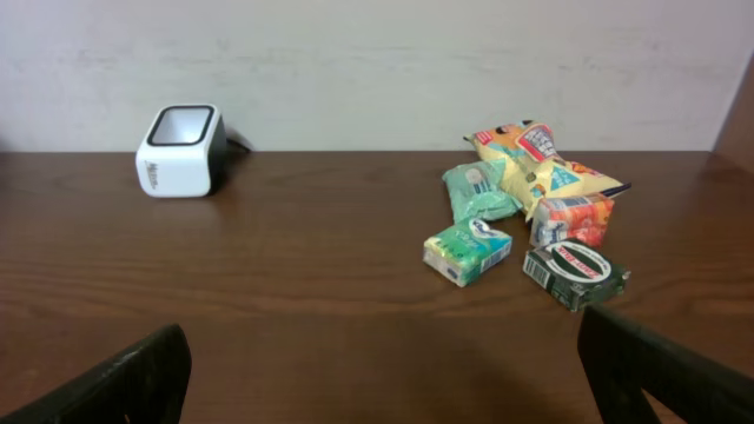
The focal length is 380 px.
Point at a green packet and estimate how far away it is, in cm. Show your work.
Position in the image: (469, 246)
Opposite edges: (451, 226), (484, 271)
Size in the image = sqrt((484 - 451)^2 + (271 - 226)^2) = 56 px
True size ≈ 5.3 cm
Depth = focal length * true size / size in the image = 380 * 5.3 / 56 = 36.0 cm
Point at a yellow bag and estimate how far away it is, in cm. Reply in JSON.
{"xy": [540, 176], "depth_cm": 43.2}
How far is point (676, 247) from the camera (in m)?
0.400
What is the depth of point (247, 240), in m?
0.409
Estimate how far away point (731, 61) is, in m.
0.550
